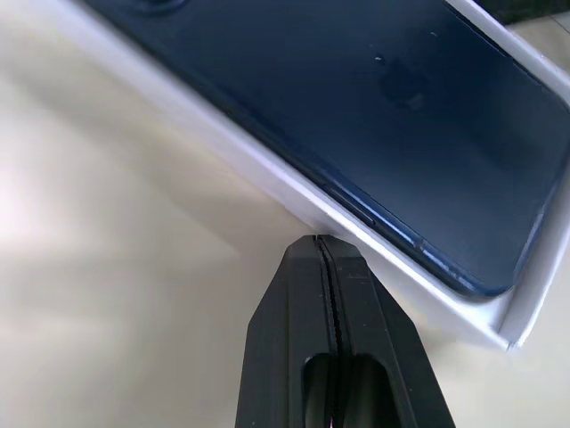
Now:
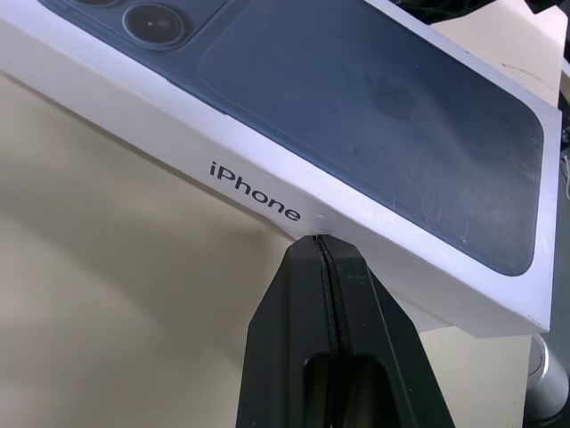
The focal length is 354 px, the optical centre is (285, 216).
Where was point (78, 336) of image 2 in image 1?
[127, 409]
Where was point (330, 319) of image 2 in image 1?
on the gripper
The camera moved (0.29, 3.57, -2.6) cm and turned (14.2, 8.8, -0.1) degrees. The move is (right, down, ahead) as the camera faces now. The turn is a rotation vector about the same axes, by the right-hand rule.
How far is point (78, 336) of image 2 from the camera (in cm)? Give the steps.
In image 1: (127, 409)
Lens distortion: small
Corrected for the turn = (127, 409) rotated by (-14.2, -8.8, 0.1) degrees = (12, 573)
Disparity in y = 573 − 336 = 237 px
Pixels from centre = 573 − 216 = 357 px
Depth = (focal length × move down − pixels from centre × move ahead) / disparity = (354 × 3.57 − 357 × (-2.6)) / 237 = (1263.78 − (-928.2)) / 237 = 2191.98 / 237 = 9.2 cm
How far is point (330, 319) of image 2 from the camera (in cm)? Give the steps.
In image 1: it moves with the camera, so can't triangulate
Estimated depth ≈ 6.4 cm
